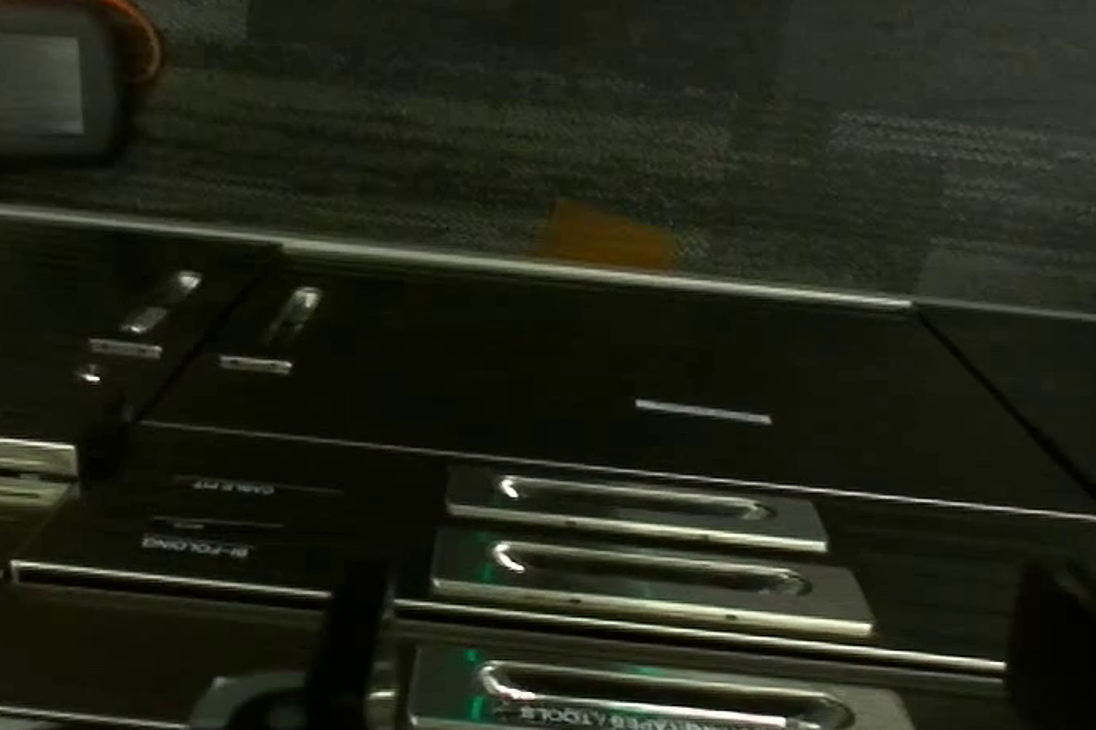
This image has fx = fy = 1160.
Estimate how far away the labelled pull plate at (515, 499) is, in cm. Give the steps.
Actual span ~ 19.7 cm
Edges: (447, 491), (822, 528)
Apparent span = sqrt((822 - 447)**2 + (528 - 491)**2) = 377 px
Depth = focal length * actual span / apparent span = 1160 * 19.7 / 377 = 60.6 cm
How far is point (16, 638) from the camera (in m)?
0.477
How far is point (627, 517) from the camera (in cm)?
60.4
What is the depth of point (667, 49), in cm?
112.3
